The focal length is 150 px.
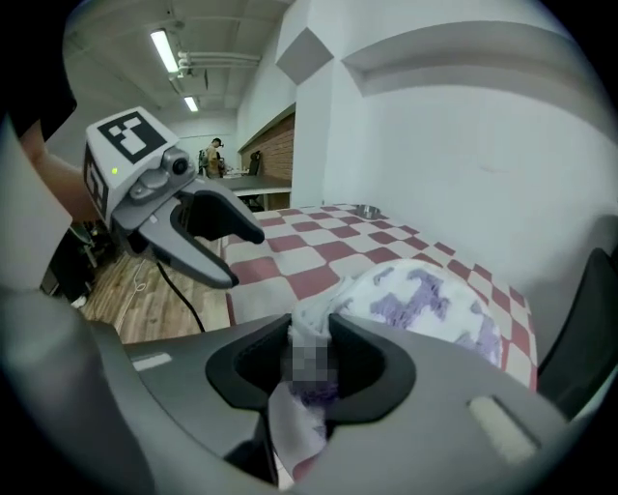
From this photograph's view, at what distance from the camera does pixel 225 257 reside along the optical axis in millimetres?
269

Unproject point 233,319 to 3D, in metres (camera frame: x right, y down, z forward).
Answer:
(-0.098, 0.097, 0.160)

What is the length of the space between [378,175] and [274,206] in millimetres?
1759

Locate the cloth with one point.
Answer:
[306,334]

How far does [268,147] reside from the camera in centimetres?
190.6

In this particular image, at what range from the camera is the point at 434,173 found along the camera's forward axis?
1.332ft

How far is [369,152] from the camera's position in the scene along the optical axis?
2.021ft

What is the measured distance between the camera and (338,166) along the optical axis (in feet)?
2.186

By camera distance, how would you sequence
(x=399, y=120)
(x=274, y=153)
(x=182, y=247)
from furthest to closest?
1. (x=274, y=153)
2. (x=399, y=120)
3. (x=182, y=247)

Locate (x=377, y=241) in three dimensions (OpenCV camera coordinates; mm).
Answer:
(183, -6, 378)

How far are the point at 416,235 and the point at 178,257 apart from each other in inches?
23.43

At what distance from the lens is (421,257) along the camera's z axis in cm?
32.1

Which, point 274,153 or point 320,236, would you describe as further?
point 274,153

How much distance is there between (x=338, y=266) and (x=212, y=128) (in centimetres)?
617.2

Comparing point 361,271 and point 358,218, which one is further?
point 358,218

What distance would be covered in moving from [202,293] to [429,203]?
158.0 centimetres

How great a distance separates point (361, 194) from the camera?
72.2 centimetres

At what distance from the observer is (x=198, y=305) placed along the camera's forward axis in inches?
36.20
